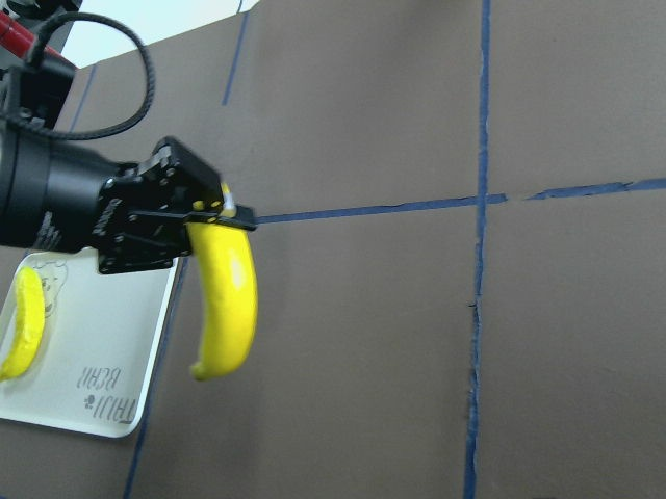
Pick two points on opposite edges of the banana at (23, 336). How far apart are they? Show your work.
Actual size ≈ 15.5 cm
Edges: (17, 376), (35, 270)
Apparent size = sqrt((35 - 17)^2 + (376 - 270)^2) = 108 px
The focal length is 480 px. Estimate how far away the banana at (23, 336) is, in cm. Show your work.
Depth = focal length * actual size / apparent size = 480 * 15.5 / 108 = 68.9 cm
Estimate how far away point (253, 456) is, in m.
0.505
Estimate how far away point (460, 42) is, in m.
0.552
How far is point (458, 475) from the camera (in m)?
0.418
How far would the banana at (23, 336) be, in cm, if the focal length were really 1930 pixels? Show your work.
Depth = focal length * actual size / apparent size = 1930 * 15.5 / 108 = 277.0 cm
